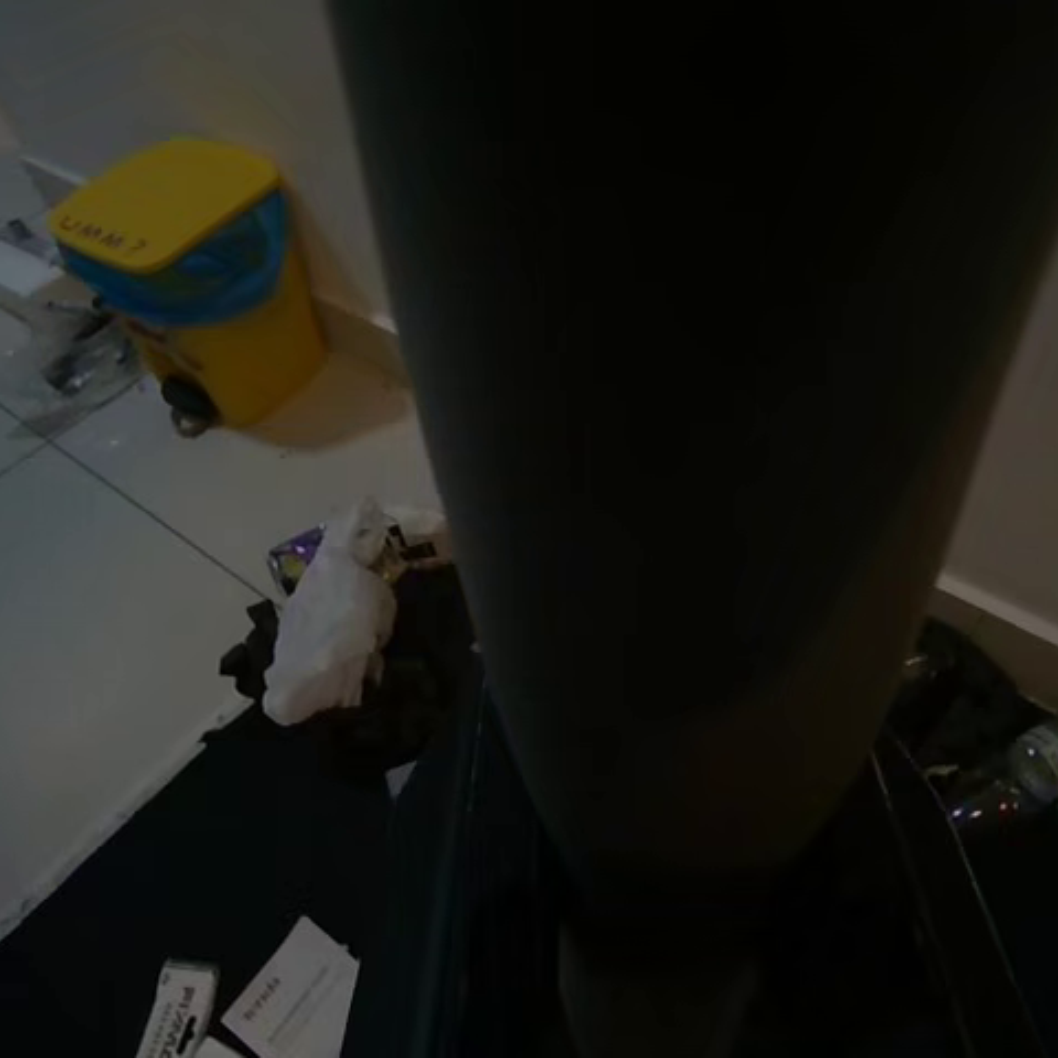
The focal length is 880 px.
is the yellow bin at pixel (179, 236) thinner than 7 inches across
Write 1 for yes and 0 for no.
0
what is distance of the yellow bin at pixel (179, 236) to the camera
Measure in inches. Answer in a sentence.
From the viewpoint of this photo, the yellow bin at pixel (179, 236) is 30 inches away.
